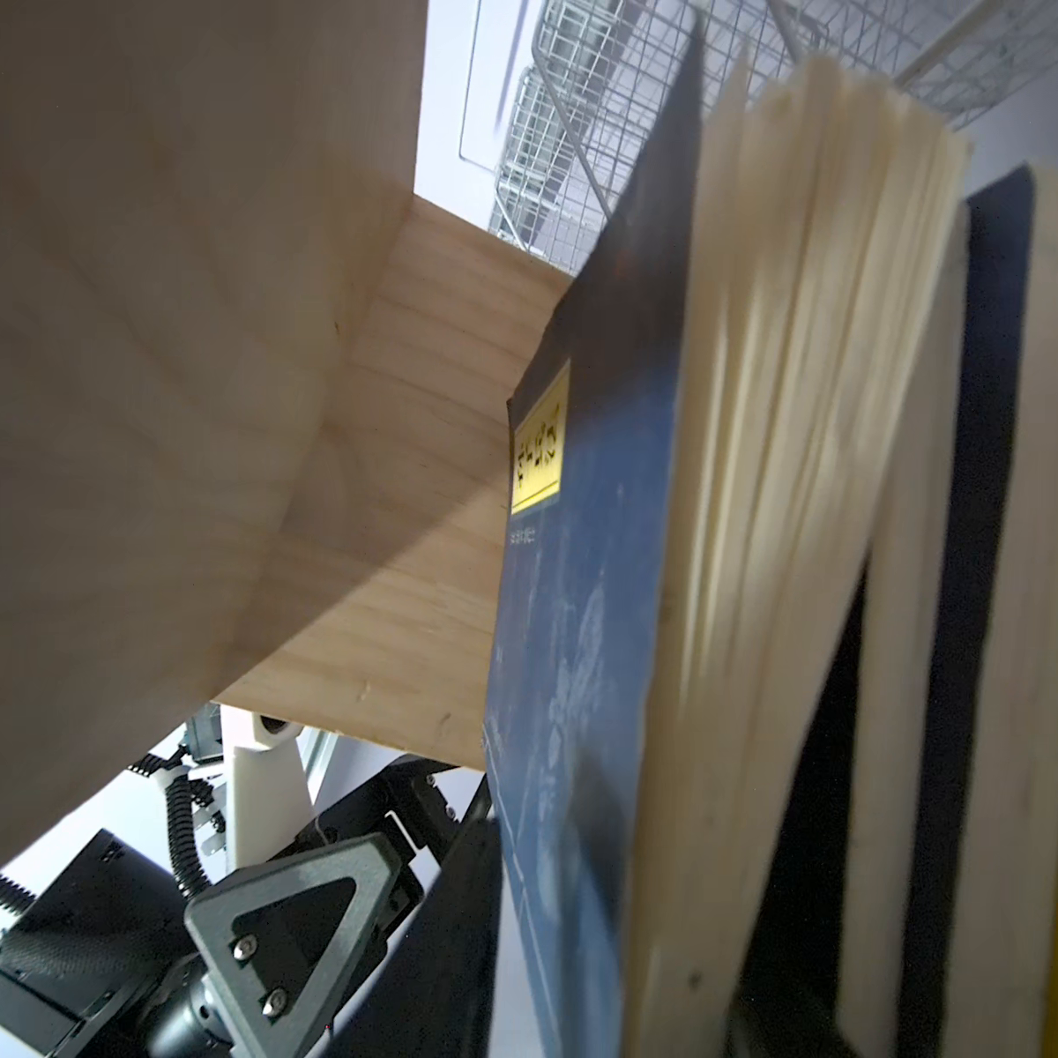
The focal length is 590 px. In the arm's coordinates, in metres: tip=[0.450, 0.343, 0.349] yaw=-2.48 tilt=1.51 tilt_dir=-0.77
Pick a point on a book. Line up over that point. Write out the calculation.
Book: at (709, 398)
Going straight down, the gripper lands at: (577, 848)
Offset right in the picture ≈ 0.068 m
Offset up in the picture ≈ 0.006 m
Picture right, in the arm's axes = (cos(yaw), sin(yaw)) = (cos(-2.48), sin(-2.48)) = (-0.789, -0.614)
Picture up, in the arm's axes = (-sin(yaw), cos(yaw)) = (0.614, -0.789)
Move = offset right * picture right + offset up * picture up = 0.068 * (-0.789, -0.614) + 0.006 * (0.614, -0.789) = (-0.050, -0.046) m
New position = tip + move = (0.450, 0.343) + (-0.050, -0.046) = (0.400, 0.297) m
Length of the move = sqrt((-0.050)^2 + (-0.046)^2) = 0.068 m
Lined up before the move (within 0.02 m)? 0.068 >= 0.02, so no
